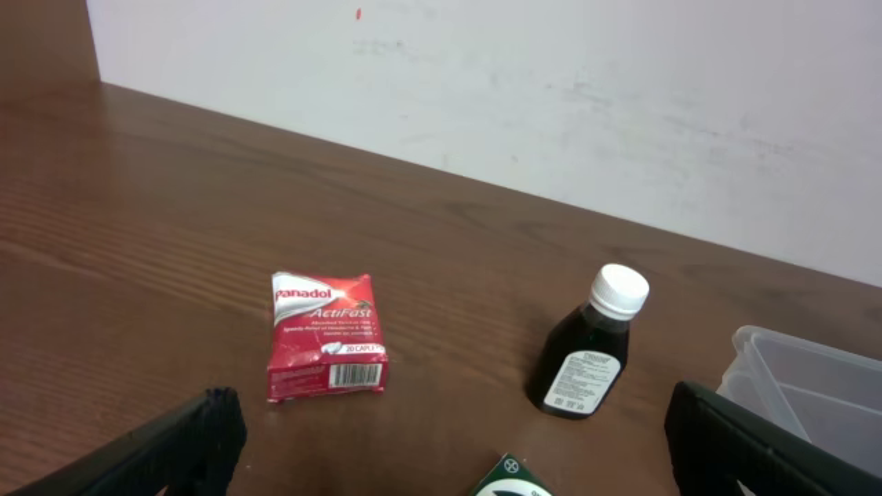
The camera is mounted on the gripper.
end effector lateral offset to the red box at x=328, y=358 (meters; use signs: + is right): -0.068
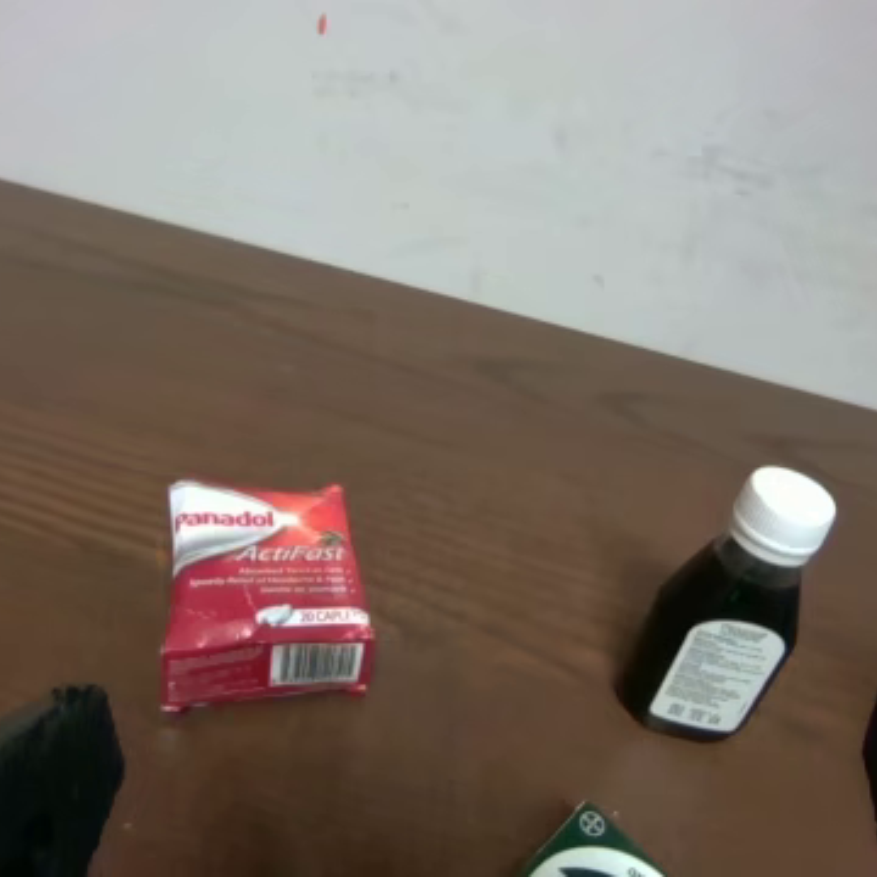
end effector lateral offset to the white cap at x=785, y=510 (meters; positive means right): 0.101
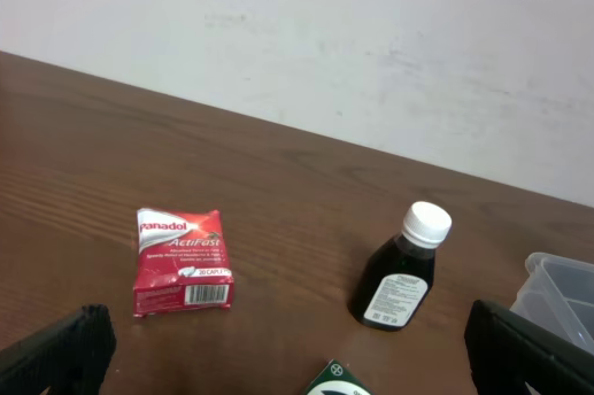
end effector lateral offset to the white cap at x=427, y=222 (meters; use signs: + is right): 0.101
